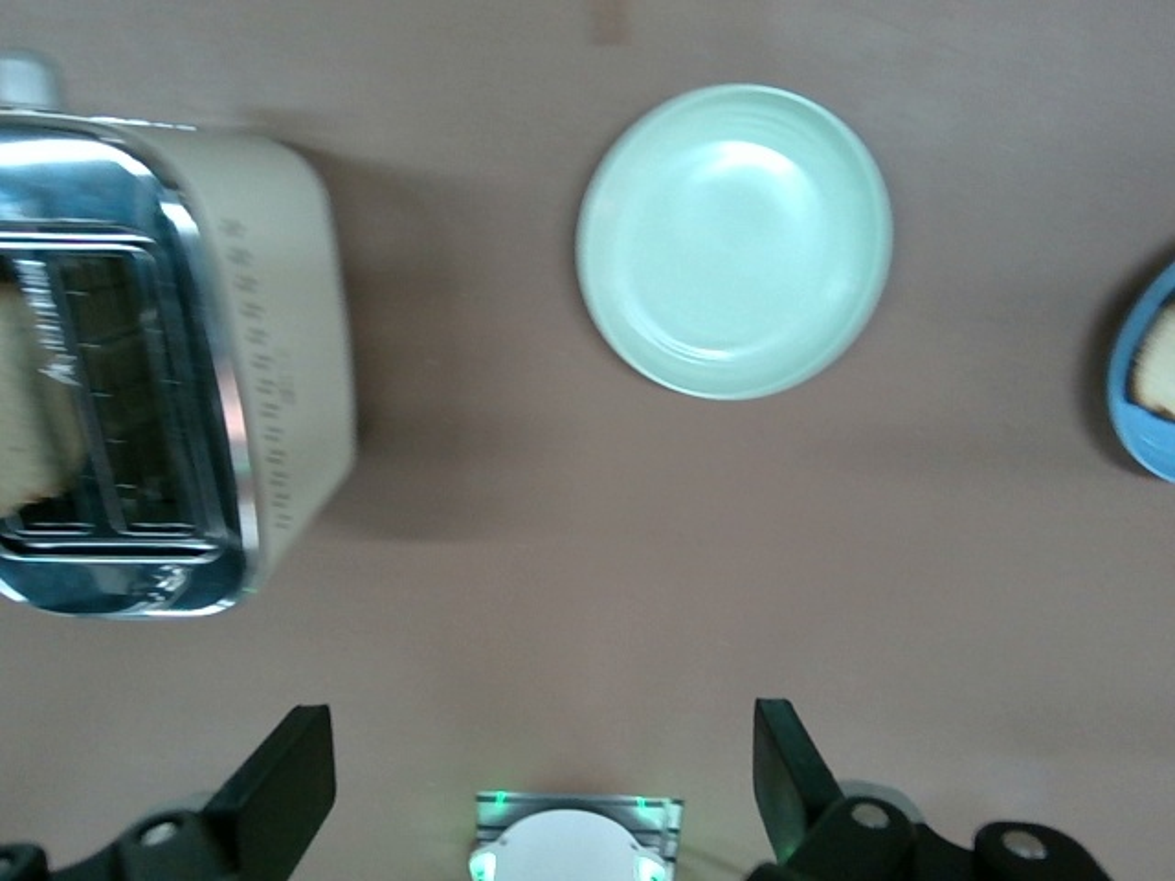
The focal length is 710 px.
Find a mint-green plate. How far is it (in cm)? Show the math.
Pixel: (737, 237)
Opposite edges: (577, 241), (891, 241)
Apparent size = 891 − 577 = 314 px
True size ≈ 20.6 cm
Distance = focal length × true size / apparent size = 710 × 20.6 / 314 = 46.6 cm
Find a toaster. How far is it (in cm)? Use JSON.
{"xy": [177, 399], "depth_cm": 33.6}
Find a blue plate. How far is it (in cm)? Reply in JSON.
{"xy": [1148, 435], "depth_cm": 52.1}
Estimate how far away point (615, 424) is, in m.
0.53
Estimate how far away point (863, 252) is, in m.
0.47
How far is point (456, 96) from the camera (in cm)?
44.9
